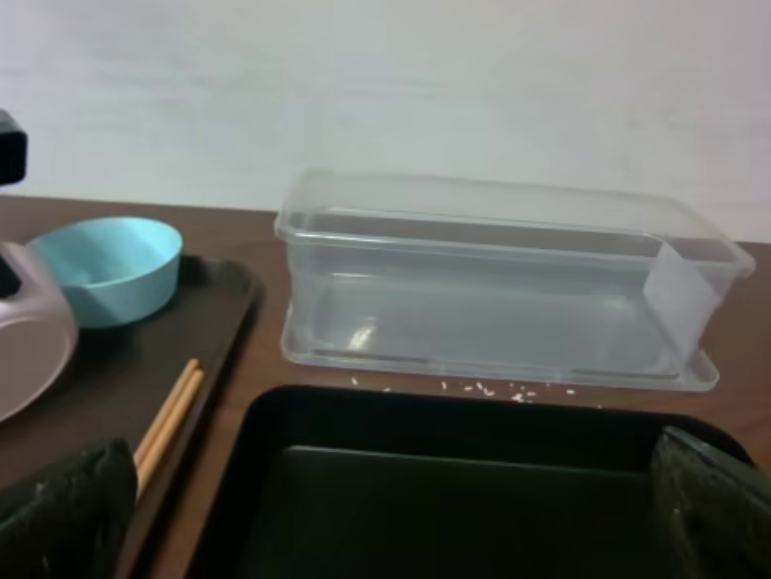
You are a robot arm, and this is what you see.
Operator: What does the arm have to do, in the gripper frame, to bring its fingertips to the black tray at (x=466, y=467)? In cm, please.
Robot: Right 4.9cm, down 15.2cm and forward 16.3cm.
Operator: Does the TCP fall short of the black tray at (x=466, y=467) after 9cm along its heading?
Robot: Yes.
